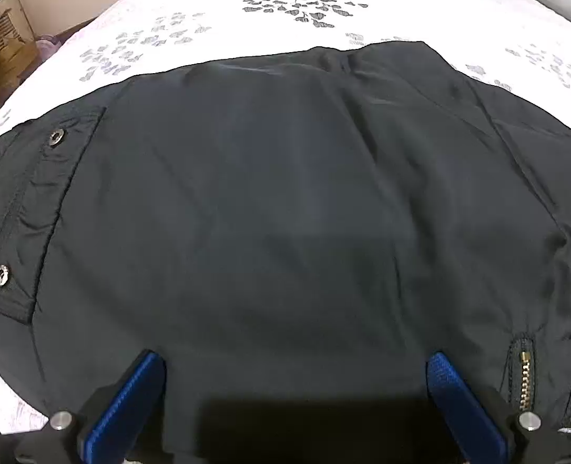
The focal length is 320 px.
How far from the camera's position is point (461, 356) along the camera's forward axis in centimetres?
11.2

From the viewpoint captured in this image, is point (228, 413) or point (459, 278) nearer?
point (228, 413)

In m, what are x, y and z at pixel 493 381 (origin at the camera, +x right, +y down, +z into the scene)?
(0.089, 0.061, 0.106)

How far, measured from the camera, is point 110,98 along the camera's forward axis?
0.209 meters

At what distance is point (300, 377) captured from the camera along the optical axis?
11.0 cm

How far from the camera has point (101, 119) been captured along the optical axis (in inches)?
7.69

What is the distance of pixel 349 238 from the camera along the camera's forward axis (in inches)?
5.29

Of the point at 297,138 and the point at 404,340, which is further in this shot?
the point at 297,138

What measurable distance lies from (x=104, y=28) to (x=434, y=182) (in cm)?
57.6

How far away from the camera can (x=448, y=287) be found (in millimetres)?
124

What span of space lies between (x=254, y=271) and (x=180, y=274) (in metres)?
0.032

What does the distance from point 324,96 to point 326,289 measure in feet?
0.385

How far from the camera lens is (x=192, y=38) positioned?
0.998 feet

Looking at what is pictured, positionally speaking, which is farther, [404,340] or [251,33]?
[251,33]

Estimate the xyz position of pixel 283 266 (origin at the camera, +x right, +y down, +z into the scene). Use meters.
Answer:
(-0.001, 0.014, 0.129)

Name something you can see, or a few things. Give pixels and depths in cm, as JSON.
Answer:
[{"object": "brass zipper", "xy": [524, 371], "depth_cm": 10.6}, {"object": "dark pants", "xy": [294, 234], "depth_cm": 13.5}]

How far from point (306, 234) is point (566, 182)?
19.0 cm

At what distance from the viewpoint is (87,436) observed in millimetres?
56
